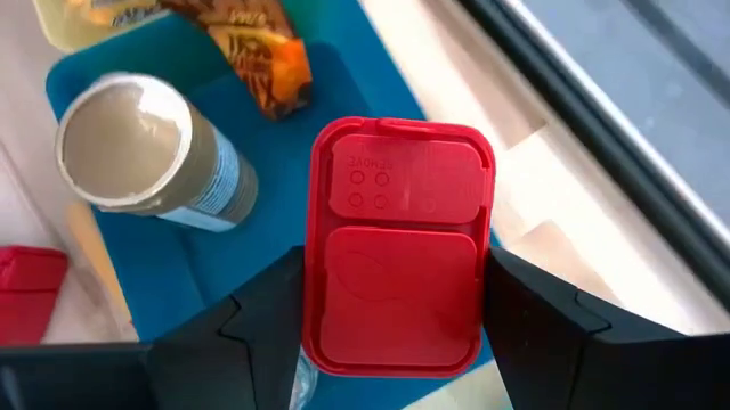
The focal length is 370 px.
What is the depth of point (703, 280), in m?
0.26
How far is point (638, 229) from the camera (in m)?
0.27
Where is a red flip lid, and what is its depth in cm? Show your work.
Location: (402, 177)
Edges: (389, 375), (406, 120)
Span in the image = √((406 - 389)² + (375 - 120)²) = 256 px
Physical span ≈ 6.6 cm
Distance from the camera = focal length × physical span / span in the image = 370 × 6.6 / 256 = 9.5 cm
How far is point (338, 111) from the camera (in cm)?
28.1
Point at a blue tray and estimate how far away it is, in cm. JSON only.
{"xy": [180, 265], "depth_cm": 25.4}
